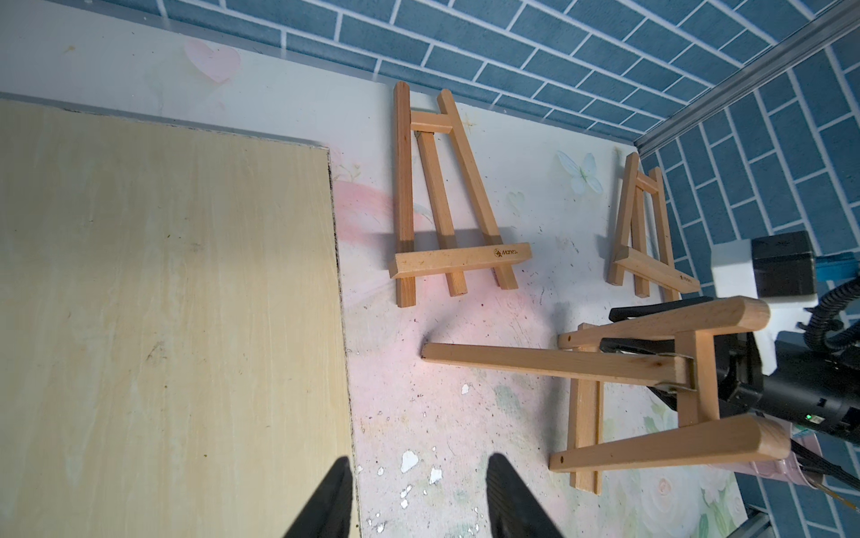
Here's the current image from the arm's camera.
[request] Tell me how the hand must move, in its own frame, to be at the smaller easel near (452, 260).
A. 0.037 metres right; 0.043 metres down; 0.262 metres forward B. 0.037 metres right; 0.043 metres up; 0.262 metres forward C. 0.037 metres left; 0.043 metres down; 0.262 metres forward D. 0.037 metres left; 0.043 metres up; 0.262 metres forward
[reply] A. 0.037 metres right; 0.043 metres down; 0.262 metres forward
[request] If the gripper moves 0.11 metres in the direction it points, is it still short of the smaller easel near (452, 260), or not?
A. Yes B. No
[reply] A. Yes
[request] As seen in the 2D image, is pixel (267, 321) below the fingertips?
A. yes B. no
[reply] B. no
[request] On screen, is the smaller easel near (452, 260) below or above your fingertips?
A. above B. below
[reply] A. above
